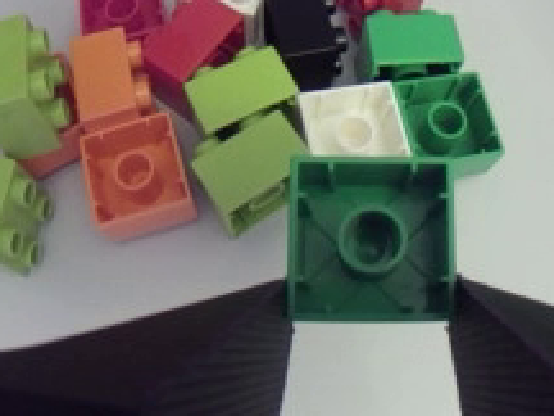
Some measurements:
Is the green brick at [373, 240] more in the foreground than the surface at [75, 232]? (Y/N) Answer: Y
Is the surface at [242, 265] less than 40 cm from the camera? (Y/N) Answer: Y
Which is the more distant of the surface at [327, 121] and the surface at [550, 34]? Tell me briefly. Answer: the surface at [550, 34]
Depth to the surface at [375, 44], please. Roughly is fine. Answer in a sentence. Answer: Its depth is about 18 cm.
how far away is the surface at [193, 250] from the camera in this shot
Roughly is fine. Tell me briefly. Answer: About 19 cm.
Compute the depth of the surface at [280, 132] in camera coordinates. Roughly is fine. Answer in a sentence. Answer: It's about 17 cm away.
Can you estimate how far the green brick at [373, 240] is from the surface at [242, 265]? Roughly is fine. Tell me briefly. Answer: approx 9 cm
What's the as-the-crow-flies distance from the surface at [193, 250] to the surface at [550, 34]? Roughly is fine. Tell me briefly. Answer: About 17 cm apart.
